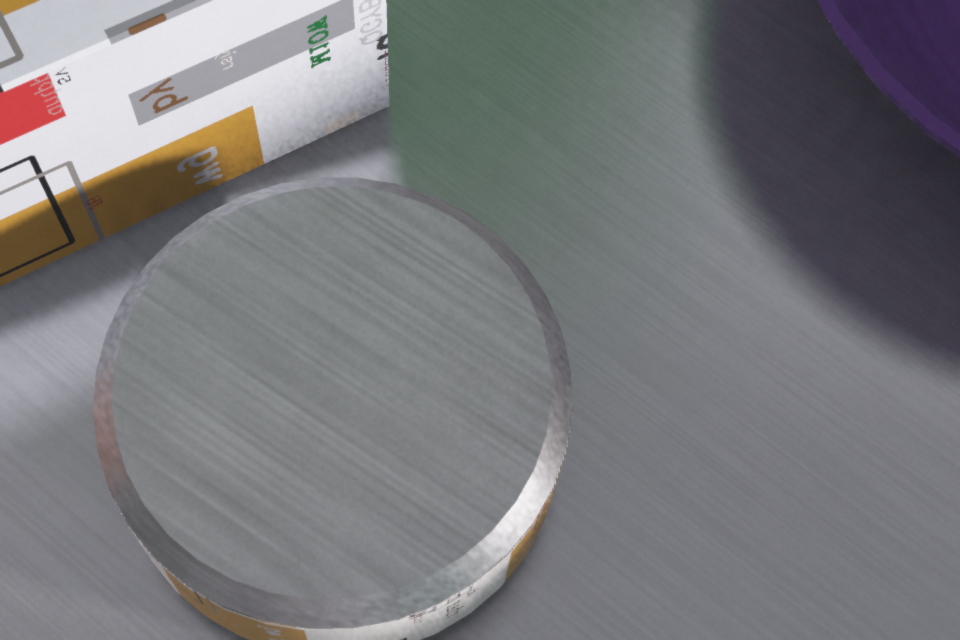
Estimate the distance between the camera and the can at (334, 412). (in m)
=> 0.270 m
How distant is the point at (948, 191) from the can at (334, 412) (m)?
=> 0.146 m
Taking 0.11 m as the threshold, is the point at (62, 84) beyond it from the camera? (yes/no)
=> yes
